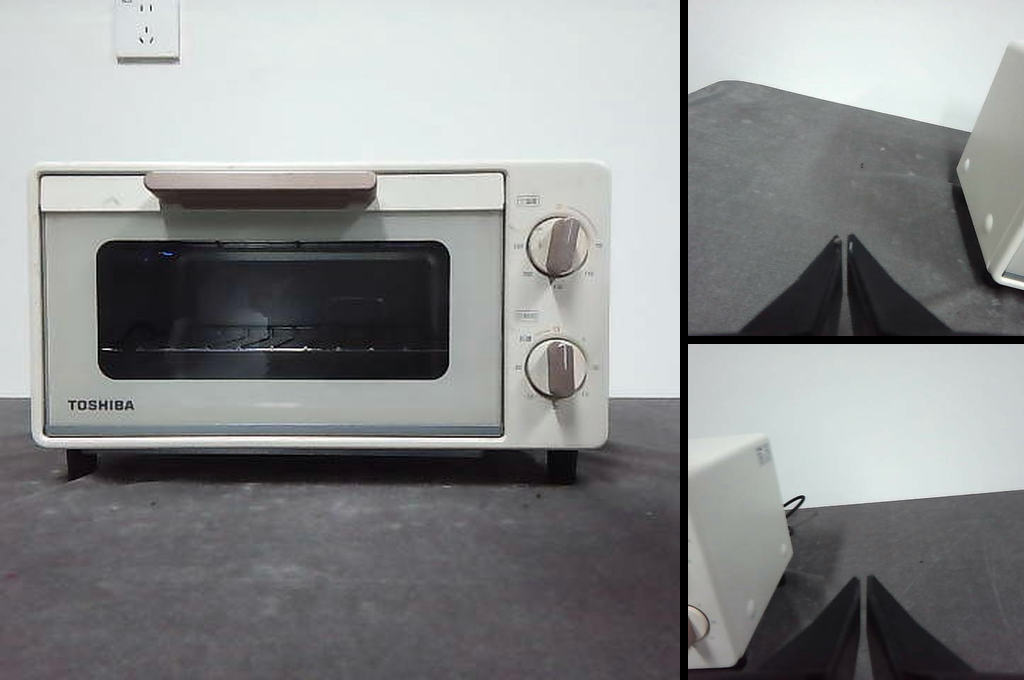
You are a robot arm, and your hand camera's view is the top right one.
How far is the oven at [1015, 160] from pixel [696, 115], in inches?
18.7

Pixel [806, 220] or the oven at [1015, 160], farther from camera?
pixel [806, 220]

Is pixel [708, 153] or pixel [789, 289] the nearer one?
pixel [789, 289]

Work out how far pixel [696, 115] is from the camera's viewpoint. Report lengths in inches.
20.5

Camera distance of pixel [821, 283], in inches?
3.3

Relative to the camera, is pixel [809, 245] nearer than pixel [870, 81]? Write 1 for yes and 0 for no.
1

